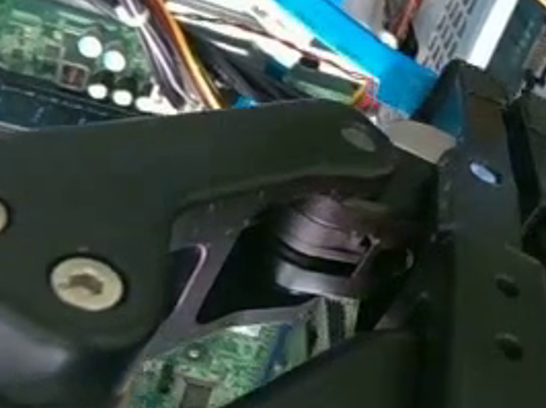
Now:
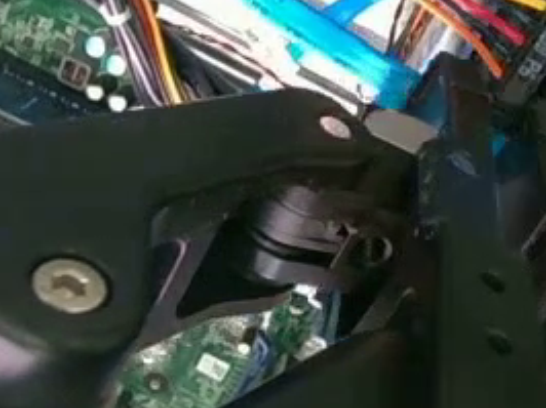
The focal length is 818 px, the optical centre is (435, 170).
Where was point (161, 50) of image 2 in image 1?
[182, 43]
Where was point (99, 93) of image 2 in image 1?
[102, 91]
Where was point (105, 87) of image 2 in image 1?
[107, 83]
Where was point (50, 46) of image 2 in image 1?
[40, 53]
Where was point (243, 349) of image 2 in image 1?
hidden
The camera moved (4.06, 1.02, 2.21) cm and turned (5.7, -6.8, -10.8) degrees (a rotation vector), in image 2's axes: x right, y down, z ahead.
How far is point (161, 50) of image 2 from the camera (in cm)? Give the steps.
Match in image 1: (182, 43)
Lens distortion: small
With the camera's turn undone = (182, 43) rotated by (-5.7, 6.8, 10.8) degrees = (306, 93)
Parallax in x = 306 - 161 = 145 px
Pixels from centre = 306 - 435 = -129 px
Depth = (focal length × move right - pixels from centre × move ahead) / parallax = (818 × 4.06 - (-129) × 2.21) / 145 = (3321.08 - (-285.09)) / 145 = 3606.17 / 145 = 24.9 cm
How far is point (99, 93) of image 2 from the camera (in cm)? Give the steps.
Match in image 1: (102, 91)
Lens distortion: small
With the camera's turn undone = (102, 91) rotated by (-5.7, 6.8, 10.8) degrees = (224, 124)
Parallax in x = 224 - 99 = 125 px
Pixels from centre = 224 - 435 = -211 px
Depth = (focal length × move right - pixels from centre × move ahead) / parallax = (818 × 4.06 - (-211) × 2.21) / 125 = (3321.08 - (-466.31)) / 125 = 3787.39 / 125 = 30.3 cm
